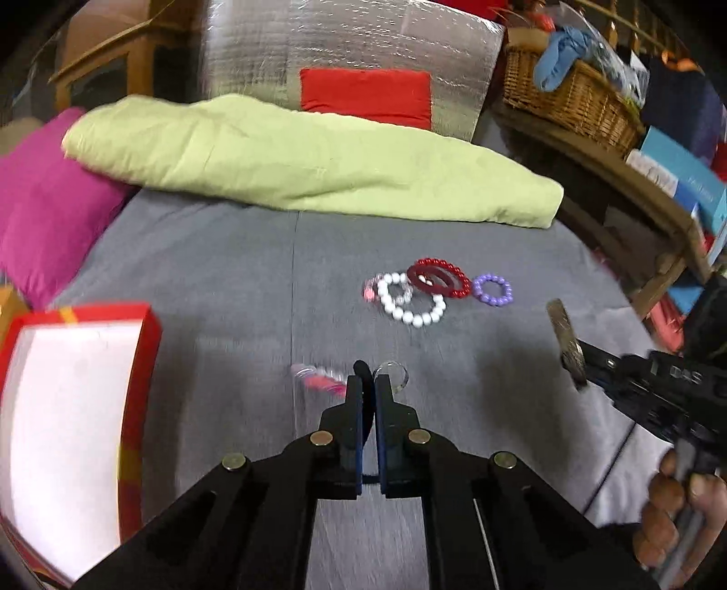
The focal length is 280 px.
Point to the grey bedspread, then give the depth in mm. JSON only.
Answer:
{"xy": [227, 282], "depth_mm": 255}

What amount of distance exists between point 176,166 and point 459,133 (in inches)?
36.30

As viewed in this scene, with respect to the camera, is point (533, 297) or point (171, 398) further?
point (533, 297)

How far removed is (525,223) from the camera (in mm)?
455

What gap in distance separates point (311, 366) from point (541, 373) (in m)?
0.22

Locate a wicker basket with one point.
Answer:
[568, 100]

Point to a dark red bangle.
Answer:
(425, 278)

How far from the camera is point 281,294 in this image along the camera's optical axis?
10.03 inches

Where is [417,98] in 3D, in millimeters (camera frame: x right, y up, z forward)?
(168, 663, 671)

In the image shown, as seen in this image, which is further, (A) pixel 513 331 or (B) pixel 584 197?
(B) pixel 584 197

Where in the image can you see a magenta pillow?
(41, 204)

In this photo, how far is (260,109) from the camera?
17.50 inches

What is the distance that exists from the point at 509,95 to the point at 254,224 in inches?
32.59

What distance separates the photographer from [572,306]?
0.32 m

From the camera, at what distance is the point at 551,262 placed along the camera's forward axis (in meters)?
0.39

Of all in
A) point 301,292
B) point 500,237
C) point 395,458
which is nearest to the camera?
point 395,458

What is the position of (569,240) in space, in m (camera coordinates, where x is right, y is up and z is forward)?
(0.452, 0.156, 0.477)

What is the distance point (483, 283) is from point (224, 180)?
1.146ft

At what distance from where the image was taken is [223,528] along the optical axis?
42 millimetres

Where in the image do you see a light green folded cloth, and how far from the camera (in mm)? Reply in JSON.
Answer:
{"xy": [296, 159], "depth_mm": 314}

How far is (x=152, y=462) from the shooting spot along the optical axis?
13.0 cm

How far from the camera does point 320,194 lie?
14.12 inches
